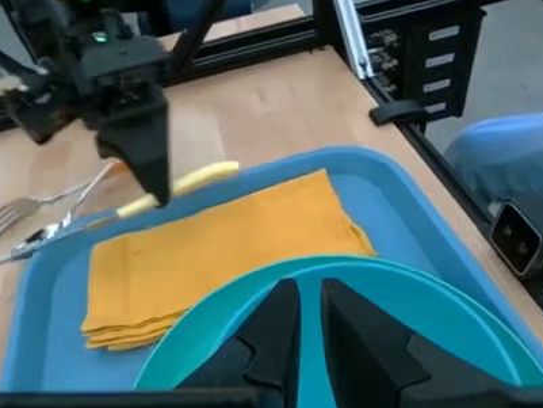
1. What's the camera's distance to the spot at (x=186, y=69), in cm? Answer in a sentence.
The distance from the camera to the spot at (x=186, y=69) is 61.4 centimetres.
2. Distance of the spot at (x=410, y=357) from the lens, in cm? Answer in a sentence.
From the viewpoint of this photo, the spot at (x=410, y=357) is 6.6 centimetres away.
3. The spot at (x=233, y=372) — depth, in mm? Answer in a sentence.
The spot at (x=233, y=372) appears at a camera distance of 62 millimetres.
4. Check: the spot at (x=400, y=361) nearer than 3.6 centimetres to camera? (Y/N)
N
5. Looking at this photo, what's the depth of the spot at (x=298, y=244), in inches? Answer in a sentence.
From the viewpoint of this photo, the spot at (x=298, y=244) is 14.5 inches away.
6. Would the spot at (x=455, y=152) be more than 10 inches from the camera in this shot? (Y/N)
Y
